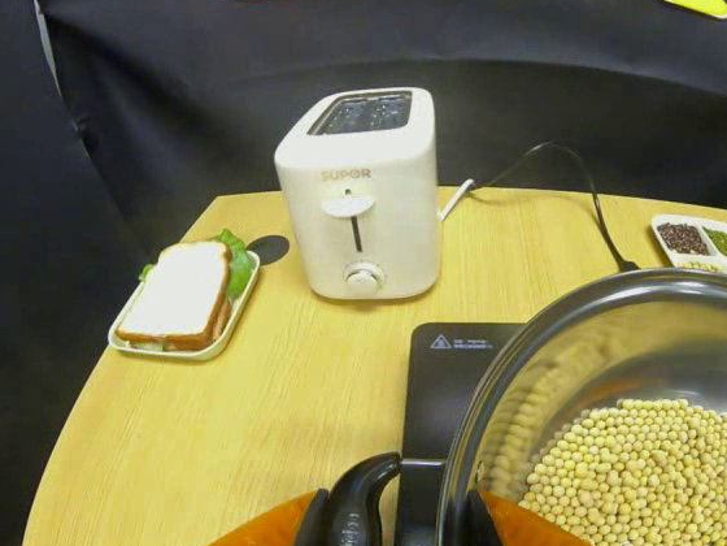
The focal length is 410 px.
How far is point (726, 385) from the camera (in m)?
0.19
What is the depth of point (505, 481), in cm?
16.7
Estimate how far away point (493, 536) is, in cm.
9.9
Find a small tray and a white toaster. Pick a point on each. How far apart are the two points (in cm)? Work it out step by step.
Small tray: at (209, 351), depth ≈ 30.9 cm
White toaster: at (358, 147), depth ≈ 25.6 cm
Gap in the image plane ≈ 20.5 cm
Depth gap = 30.9 - 25.6 = 5.3 cm
Total distance = sqrt(gap in the image plane^2 + depth gap^2) = sqrt(20.5^2 + 5.3^2) = 21.2 cm
